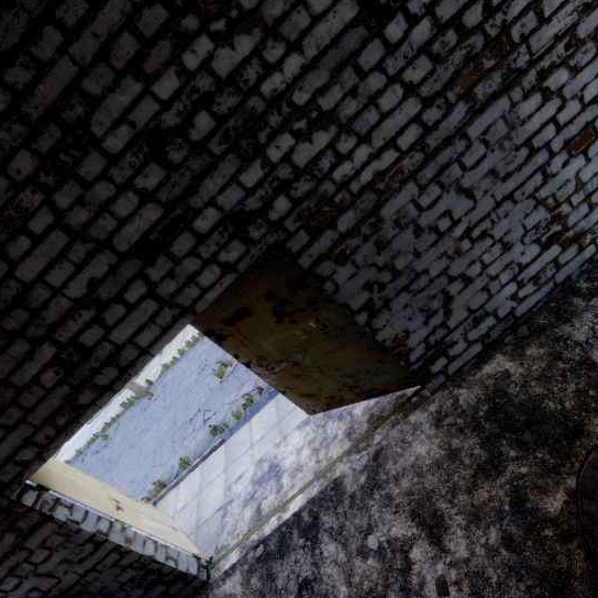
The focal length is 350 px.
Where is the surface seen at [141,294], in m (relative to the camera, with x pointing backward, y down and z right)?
(-4.53, -0.08, -2.02)

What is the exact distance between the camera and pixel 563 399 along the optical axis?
470 centimetres

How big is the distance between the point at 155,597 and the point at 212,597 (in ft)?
3.64

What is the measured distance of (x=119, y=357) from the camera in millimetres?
4836

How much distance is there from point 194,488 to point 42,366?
7050 mm

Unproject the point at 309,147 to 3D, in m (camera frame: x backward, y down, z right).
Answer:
(-4.16, -1.84, 0.13)

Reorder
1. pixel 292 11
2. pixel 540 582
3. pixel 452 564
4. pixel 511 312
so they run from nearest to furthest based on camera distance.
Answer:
pixel 292 11, pixel 540 582, pixel 452 564, pixel 511 312

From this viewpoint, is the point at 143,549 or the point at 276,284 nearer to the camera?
the point at 276,284

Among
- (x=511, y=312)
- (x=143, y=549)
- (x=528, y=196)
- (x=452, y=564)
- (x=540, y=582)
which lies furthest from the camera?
(x=143, y=549)

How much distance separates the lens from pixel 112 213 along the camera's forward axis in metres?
4.09

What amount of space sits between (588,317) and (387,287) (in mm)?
2971

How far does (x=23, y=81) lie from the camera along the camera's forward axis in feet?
11.3

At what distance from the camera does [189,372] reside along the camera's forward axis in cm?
1667

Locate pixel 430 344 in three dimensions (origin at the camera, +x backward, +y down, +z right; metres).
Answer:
(-5.69, 0.72, 2.11)

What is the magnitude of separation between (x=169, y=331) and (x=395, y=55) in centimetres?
443

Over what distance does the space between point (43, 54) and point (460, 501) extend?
279 inches

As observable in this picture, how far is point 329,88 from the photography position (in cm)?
394

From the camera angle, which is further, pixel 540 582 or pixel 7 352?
pixel 7 352

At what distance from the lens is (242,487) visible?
8602 mm

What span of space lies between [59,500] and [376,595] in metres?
5.05

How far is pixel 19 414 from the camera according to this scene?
194 inches

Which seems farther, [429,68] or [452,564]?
[452,564]

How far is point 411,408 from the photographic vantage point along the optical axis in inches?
248
